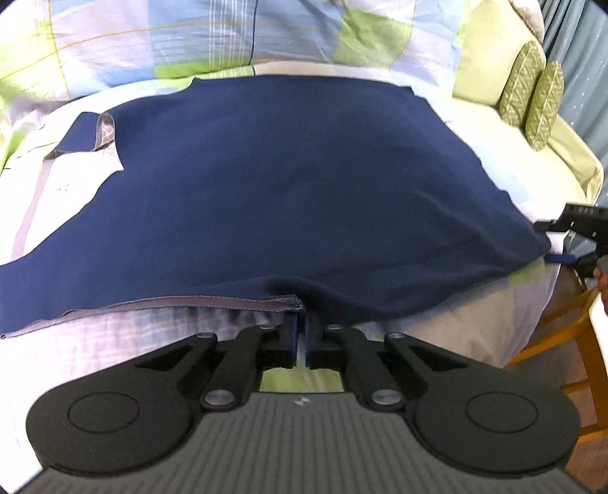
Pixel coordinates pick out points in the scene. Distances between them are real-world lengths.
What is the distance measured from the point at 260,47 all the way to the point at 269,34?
0.110 feet

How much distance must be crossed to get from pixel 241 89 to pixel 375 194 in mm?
303

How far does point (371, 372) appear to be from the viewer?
0.071 meters

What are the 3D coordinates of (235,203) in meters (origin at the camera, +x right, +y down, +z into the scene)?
(-0.070, -0.047, 0.264)

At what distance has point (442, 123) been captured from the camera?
466mm

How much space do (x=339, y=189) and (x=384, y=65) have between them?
49.5 cm

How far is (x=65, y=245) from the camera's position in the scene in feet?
0.657

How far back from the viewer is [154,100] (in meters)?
0.330

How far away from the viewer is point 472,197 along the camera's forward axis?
0.323 metres

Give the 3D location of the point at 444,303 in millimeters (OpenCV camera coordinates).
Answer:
(126, 47, 238)

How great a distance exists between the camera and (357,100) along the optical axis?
16.75 inches

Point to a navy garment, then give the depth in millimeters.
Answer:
(289, 182), 294 millimeters

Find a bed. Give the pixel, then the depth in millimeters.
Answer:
(437, 326), 224 millimeters

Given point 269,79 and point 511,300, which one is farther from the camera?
point 269,79

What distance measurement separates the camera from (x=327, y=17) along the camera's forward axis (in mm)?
425

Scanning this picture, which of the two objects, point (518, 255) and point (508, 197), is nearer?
point (518, 255)

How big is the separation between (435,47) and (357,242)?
646mm

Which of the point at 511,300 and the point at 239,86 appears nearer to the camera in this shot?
the point at 511,300

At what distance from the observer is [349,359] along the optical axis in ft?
0.270
